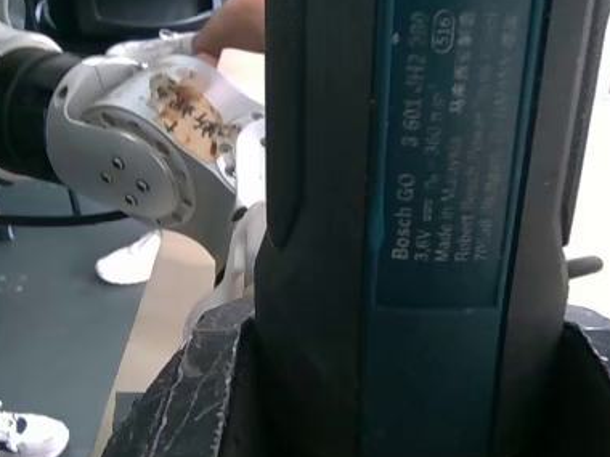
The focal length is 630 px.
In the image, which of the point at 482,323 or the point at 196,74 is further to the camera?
the point at 196,74

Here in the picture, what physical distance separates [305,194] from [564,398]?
4.0 centimetres

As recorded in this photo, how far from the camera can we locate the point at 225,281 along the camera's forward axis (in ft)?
0.66

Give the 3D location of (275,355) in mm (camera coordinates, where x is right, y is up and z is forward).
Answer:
(-3, -15, 73)

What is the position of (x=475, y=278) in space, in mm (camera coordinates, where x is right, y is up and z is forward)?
(17, -5, 62)

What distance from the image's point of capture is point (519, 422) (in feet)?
0.23

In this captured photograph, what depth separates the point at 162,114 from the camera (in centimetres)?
23.3

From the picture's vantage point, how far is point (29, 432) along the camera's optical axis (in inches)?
40.43

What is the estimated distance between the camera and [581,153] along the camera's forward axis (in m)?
0.06

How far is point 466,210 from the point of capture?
0.06 m

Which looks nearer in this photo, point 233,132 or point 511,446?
point 511,446

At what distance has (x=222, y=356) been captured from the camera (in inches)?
2.80

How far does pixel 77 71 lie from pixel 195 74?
47mm

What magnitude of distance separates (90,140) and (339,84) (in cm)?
20.2

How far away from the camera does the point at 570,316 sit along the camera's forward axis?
0.07 m

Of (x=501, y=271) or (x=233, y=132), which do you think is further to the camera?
(x=233, y=132)

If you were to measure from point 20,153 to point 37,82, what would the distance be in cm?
3.0

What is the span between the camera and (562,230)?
0.214 feet

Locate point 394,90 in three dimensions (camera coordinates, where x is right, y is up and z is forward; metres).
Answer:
(0.008, 0.012, 0.058)

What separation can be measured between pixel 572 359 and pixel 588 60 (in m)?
0.03

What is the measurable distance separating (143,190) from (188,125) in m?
0.03
